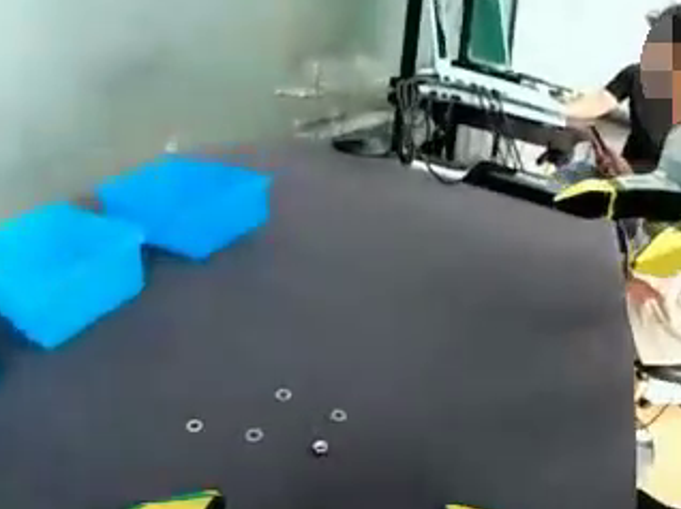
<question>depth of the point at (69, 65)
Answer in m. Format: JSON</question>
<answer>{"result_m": 0.507}</answer>
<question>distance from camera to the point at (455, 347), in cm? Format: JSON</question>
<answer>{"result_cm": 32.1}</answer>
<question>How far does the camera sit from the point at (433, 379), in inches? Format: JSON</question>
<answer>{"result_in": 11.4}</answer>
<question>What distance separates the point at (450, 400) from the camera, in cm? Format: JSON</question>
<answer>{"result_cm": 27.3}</answer>
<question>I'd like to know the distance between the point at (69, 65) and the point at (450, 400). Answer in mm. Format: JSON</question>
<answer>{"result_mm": 618}</answer>
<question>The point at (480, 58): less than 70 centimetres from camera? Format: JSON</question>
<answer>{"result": false}</answer>
